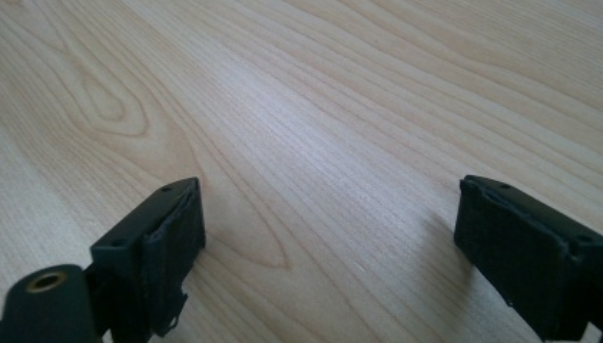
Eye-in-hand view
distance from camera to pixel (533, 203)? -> 7.0 cm
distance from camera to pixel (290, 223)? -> 10.4 cm
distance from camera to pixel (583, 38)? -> 14.7 cm
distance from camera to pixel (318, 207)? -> 10.7 cm
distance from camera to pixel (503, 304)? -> 9.2 cm
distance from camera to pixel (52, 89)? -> 13.3 cm
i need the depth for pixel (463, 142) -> 12.0 cm
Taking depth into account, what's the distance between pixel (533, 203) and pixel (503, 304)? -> 4.0 cm
